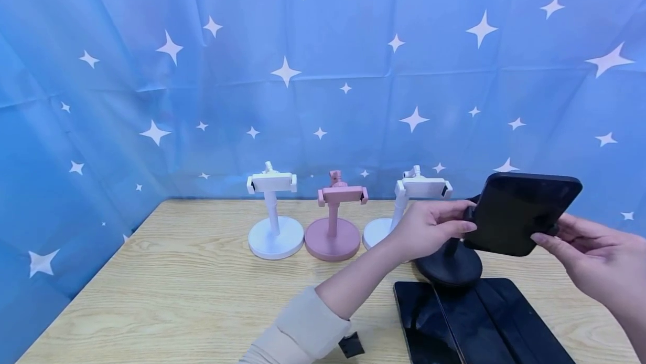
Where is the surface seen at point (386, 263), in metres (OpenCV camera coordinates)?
(0.075, 0.106, 0.295)

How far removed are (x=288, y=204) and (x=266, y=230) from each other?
137 mm

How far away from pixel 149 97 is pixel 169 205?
324mm

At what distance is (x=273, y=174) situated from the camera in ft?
1.281

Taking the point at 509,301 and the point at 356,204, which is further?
the point at 356,204

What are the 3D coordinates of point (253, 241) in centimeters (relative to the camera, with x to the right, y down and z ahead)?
(-15.2, 14.5, 53.9)

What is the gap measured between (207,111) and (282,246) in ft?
1.199

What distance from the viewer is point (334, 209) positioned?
0.504 m

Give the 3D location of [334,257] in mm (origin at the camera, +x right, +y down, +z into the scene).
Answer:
(23, 168, 501)

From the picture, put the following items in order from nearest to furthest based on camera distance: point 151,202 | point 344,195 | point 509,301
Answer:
1. point 344,195
2. point 509,301
3. point 151,202

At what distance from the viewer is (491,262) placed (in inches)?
19.98

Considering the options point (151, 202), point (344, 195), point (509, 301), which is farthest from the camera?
point (151, 202)

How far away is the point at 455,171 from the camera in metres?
0.643

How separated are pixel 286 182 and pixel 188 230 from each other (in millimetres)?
350

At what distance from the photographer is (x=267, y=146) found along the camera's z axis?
612 millimetres

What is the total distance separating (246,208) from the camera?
0.654 m

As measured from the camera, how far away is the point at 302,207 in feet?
2.219

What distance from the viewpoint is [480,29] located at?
0.465 m

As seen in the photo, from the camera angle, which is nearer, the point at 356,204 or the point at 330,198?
the point at 330,198

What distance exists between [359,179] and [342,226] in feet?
0.503

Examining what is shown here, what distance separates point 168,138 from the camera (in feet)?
1.842

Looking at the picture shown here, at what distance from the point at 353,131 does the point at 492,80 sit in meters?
0.302
